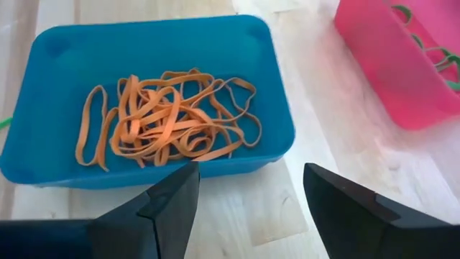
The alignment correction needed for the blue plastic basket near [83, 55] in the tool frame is 14 centimeters to the left and 5 centimeters up.
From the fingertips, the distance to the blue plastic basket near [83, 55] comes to 19 centimeters.
